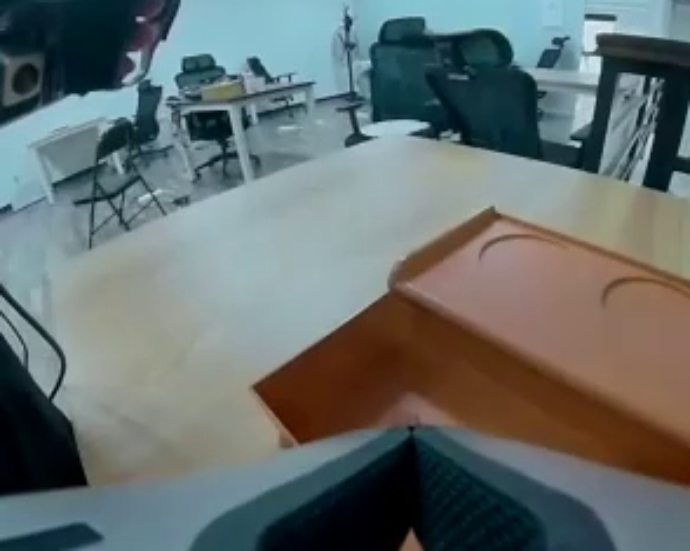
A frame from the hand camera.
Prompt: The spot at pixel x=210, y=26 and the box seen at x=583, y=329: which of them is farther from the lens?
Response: It would be the spot at pixel x=210, y=26.

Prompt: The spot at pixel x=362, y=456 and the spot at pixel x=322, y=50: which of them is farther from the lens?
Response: It would be the spot at pixel x=322, y=50.

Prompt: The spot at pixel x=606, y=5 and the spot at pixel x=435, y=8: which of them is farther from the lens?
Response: It would be the spot at pixel x=435, y=8.

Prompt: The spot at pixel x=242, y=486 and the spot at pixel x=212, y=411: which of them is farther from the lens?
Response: It would be the spot at pixel x=212, y=411.

